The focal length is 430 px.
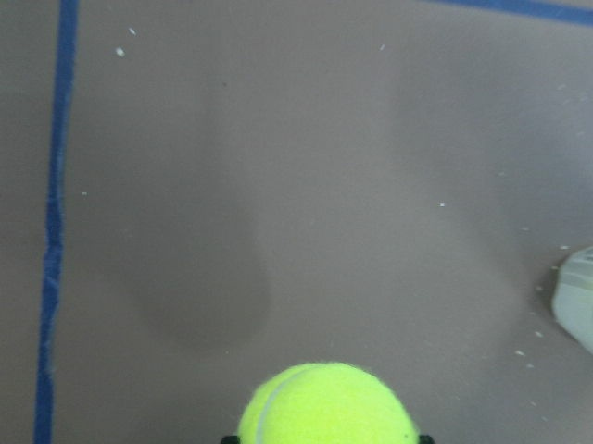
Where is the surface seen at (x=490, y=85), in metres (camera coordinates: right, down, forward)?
(0.114, -0.082, 0.253)

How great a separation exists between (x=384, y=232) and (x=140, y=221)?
13.9 centimetres

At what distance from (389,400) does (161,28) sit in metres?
0.22

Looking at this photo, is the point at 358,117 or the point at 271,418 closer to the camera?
the point at 271,418

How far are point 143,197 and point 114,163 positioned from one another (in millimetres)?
24

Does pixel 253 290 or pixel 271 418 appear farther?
pixel 253 290

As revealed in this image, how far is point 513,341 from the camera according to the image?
0.869ft

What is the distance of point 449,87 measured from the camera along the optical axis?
0.824 feet

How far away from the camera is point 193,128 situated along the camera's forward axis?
239 millimetres

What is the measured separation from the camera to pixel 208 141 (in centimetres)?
24.1

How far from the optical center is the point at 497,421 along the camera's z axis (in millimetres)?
267

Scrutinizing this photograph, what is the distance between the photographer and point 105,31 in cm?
23.1

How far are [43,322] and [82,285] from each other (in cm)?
3.0

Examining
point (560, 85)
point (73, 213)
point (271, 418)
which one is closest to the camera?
point (271, 418)

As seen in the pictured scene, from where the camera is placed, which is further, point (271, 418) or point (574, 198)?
point (574, 198)

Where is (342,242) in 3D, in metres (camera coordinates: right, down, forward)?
(0.026, 0.011, 0.251)

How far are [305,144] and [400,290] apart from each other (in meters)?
0.10

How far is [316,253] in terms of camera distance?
25.0 cm

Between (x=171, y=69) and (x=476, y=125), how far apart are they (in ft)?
0.58

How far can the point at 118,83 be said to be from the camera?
23.4 centimetres

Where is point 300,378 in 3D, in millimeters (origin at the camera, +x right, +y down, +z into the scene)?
(2, 63, 177)

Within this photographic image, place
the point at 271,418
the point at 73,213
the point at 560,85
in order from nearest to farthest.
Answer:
the point at 271,418 < the point at 73,213 < the point at 560,85

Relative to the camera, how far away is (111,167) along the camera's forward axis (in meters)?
0.24
